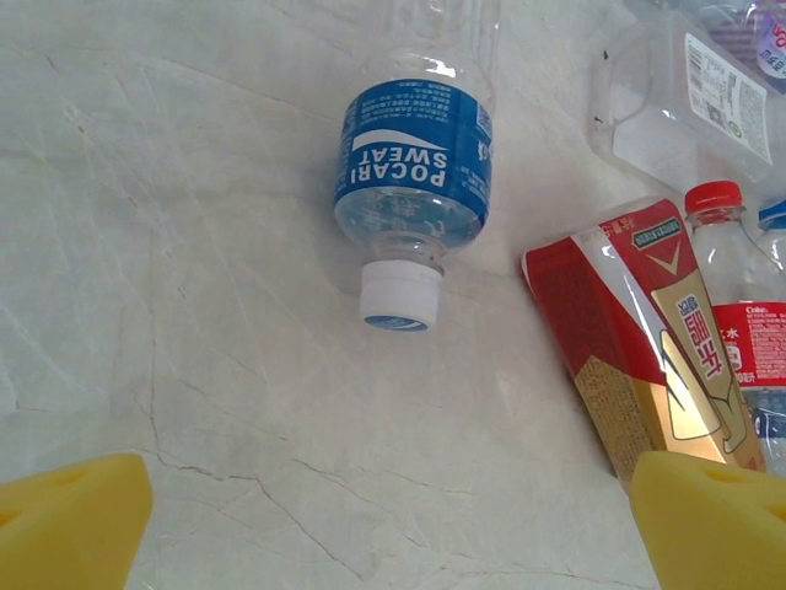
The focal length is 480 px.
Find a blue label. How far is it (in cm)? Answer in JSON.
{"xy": [416, 161], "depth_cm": 16.9}
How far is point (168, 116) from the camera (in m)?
0.195
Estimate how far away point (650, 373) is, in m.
0.210
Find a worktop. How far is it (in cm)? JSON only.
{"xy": [186, 309], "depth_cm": 18.3}
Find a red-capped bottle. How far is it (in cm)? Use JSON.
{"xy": [737, 309], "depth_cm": 26.0}
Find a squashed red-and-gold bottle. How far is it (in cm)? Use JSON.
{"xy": [639, 357], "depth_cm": 21.1}
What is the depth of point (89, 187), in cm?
17.7
